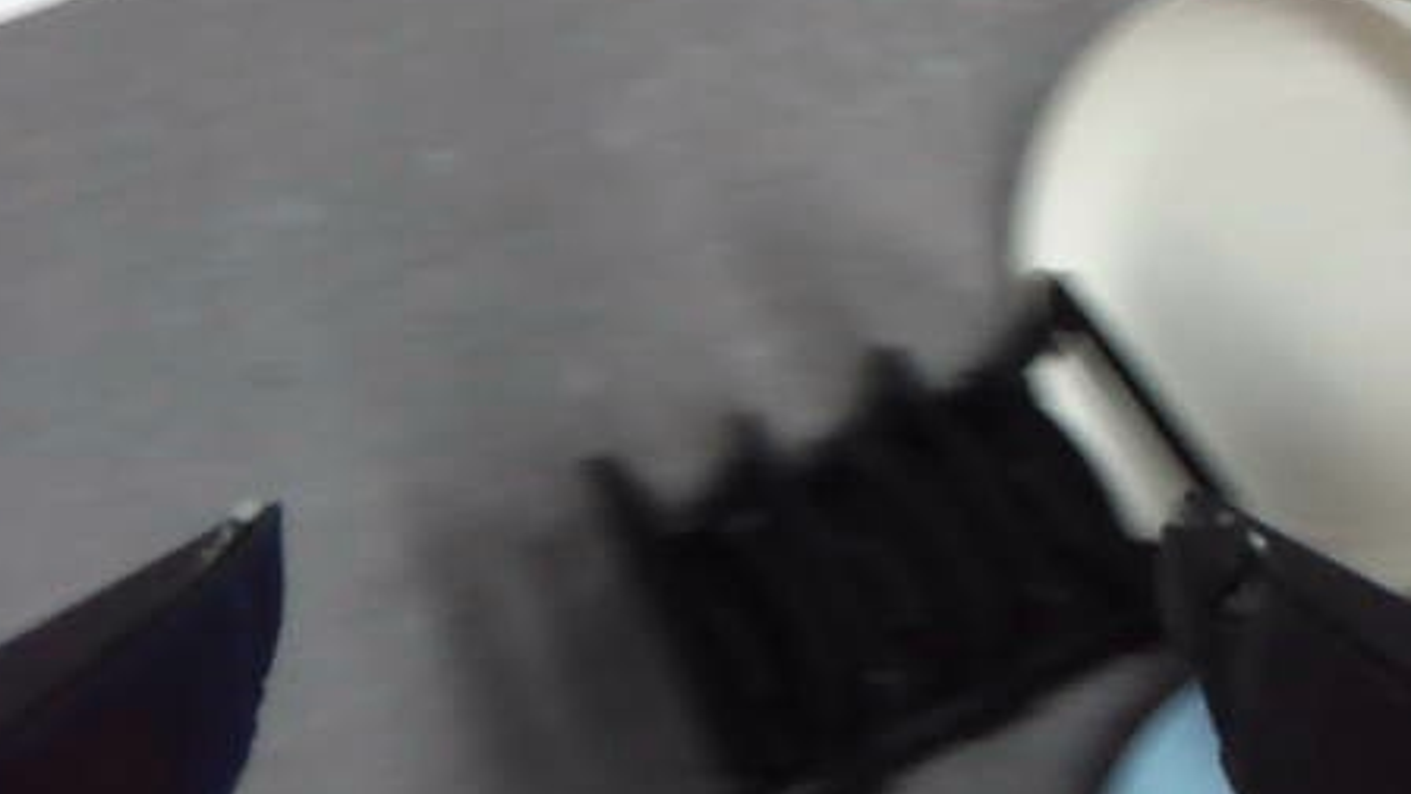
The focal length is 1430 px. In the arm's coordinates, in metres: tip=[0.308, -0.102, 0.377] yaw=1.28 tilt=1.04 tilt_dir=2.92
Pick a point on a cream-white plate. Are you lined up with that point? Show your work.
Cream-white plate: at (1321, 269)
Spot straight below the gripper: below the image
Error right in the image ≈ 0.163 m
Error up in the image ≈ 0.224 m
Image right, in the arm's axes = (cos(yaw), sin(yaw)) = (cos(1.28), sin(1.28)) = (0.287, 0.958)
Image up, in the arm's axes = (-sin(yaw), cos(yaw)) = (-0.958, 0.287)
Move = error right × image right + error up × image up = 0.163 × (0.287, 0.958) + 0.224 × (-0.958, 0.287) = (-0.168, 0.220) m
New position = tip + move = (0.308, -0.102) + (-0.168, 0.220) = (0.140, 0.118) m
Distance to move = √((-0.168)² + 0.220²) = 0.277 m
Lined up (within 0.02 m)? 0.277 ≥ 0.02, so no
